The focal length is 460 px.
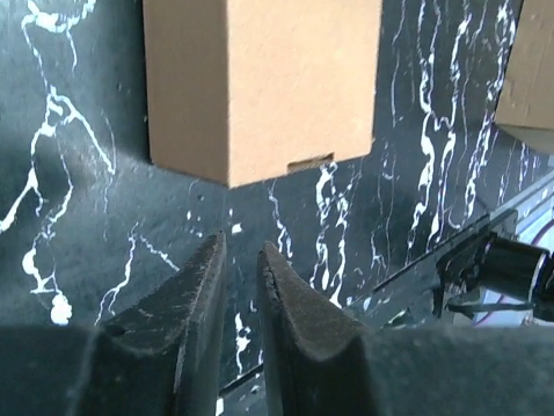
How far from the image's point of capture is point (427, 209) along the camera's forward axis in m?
0.41

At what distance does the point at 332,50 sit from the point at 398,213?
0.703 feet

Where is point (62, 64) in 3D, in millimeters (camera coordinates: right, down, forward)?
(-78, -53, 158)

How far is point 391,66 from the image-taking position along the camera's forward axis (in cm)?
31.6

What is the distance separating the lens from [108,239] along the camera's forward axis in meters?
0.19

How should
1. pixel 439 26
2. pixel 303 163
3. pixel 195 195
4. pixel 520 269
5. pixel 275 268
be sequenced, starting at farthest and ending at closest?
pixel 520 269 > pixel 439 26 > pixel 195 195 > pixel 303 163 > pixel 275 268

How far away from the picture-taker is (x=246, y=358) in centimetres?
27.7

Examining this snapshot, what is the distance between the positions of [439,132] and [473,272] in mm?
189

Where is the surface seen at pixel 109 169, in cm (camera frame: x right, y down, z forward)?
(-6.9, -1.6, 18.2)

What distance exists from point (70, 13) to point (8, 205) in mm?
73

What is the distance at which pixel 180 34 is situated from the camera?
0.16 metres

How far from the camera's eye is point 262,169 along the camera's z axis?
0.17 metres

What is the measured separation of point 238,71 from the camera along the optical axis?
0.502 ft

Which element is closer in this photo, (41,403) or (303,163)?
(41,403)

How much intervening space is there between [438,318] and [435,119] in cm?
22.1

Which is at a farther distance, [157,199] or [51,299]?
[157,199]

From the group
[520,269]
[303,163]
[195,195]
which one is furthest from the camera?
[520,269]

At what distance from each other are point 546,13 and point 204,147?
44.1 centimetres

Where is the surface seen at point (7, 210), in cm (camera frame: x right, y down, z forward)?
(-9.7, 0.1, 15.7)

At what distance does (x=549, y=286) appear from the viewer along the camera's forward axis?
46.9 cm

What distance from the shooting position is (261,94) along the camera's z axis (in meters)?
0.16

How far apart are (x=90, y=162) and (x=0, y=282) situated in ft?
0.18

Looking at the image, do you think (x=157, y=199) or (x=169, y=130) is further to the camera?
(x=157, y=199)
